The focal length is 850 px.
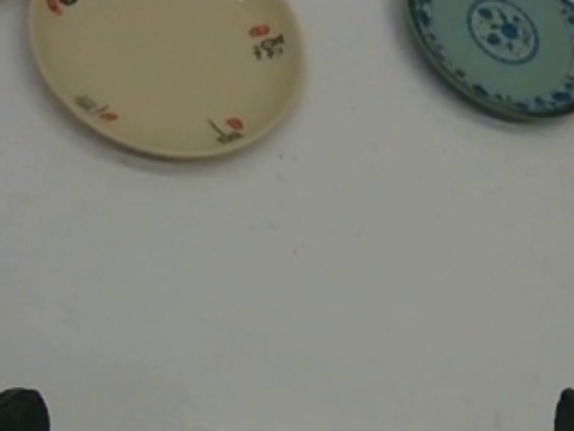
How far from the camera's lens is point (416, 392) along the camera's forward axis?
0.44m

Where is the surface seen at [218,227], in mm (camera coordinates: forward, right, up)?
(450, -35, -7)

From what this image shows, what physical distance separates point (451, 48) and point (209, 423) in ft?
0.94

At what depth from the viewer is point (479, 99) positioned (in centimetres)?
52.6

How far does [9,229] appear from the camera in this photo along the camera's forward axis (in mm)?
420

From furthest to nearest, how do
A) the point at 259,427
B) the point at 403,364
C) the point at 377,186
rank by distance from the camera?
1. the point at 377,186
2. the point at 403,364
3. the point at 259,427

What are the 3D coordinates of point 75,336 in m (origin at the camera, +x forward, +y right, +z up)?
(0.405, -0.100, -0.058)

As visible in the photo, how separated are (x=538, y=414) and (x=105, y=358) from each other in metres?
0.23

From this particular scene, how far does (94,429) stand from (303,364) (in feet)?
0.35

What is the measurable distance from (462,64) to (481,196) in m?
0.09

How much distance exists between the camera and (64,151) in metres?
0.45

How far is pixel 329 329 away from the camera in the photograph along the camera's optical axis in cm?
44.1

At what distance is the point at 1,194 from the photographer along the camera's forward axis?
0.43 meters

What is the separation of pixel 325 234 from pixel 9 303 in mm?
166

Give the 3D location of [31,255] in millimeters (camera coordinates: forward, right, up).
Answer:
(417, -123, -20)

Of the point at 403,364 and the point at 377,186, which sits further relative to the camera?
the point at 377,186

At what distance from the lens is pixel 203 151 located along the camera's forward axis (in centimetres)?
45.1

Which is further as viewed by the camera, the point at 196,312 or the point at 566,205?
the point at 566,205

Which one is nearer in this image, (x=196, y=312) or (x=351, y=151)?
(x=196, y=312)

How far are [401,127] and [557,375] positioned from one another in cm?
17.1

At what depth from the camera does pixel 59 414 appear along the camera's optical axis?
0.39m

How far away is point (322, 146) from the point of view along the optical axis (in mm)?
490

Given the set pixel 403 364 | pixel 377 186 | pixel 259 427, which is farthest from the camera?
pixel 377 186
